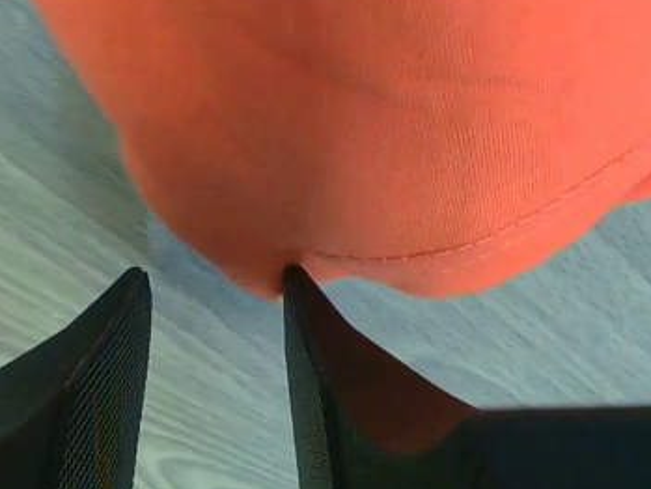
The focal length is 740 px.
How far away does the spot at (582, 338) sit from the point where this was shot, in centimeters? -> 18.2 cm.
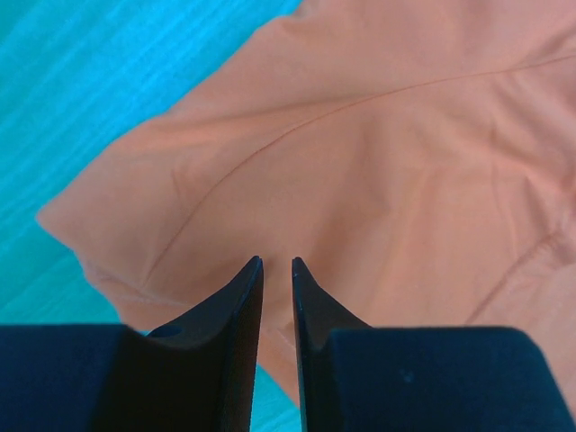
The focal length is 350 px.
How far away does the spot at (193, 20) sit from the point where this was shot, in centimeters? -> 15.0 cm.
